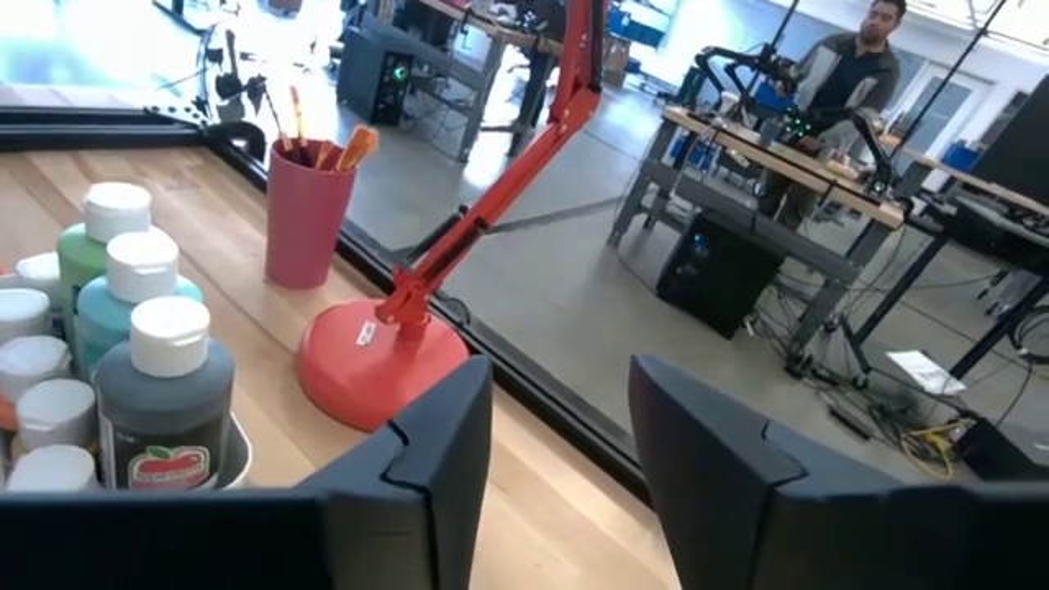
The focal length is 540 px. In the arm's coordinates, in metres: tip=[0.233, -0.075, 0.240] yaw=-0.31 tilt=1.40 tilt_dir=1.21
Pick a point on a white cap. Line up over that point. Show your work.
White cap: at (169, 318)
Spot straight below the gripper: below the picture
Gap right in the picture ≈ -0.131 m
Gap up in the picture ≈ 0.091 m
Picture right, in the arm's axes = (cos(yaw), sin(yaw)) = (cos(-0.31), sin(-0.31)) = (0.952, -0.305)
Picture up, in the arm's axes = (-sin(yaw), cos(yaw)) = (0.305, 0.952)
Move = gap right × picture right + gap up × picture up = -0.131 × (0.952, -0.305) + 0.091 × (0.305, 0.952) = (-0.097, 0.127) m
Goal = tip + move = (0.233, -0.075) + (-0.097, 0.127) = (0.136, 0.052) m
Length of the move = √((-0.097)² + 0.127²) = 0.160 m
Lined up already (within 0.02 m)? 0.160 ≥ 0.02, so no
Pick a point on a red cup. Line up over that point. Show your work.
Red cup: at (307, 190)
Spot straight below the gripper: below the picture
Gap right in the picture ≈ -0.164 m
Gap up in the picture ≈ 0.360 m
Picture right, in the arm's axes = (cos(yaw), sin(yaw)) = (cos(-0.31), sin(-0.31)) = (0.952, -0.305)
Picture up, in the arm's axes = (-sin(yaw), cos(yaw)) = (0.305, 0.952)
Move = gap right × picture right + gap up × picture up = -0.164 × (0.952, -0.305) + 0.360 × (0.305, 0.952) = (-0.046, 0.393) m
Goal = tip + move = (0.233, -0.075) + (-0.046, 0.393) = (0.187, 0.318) m
Length of the move = √((-0.046)² + 0.393²) = 0.396 m
Lined up already (within 0.02 m)? 0.396 ≥ 0.02, so no
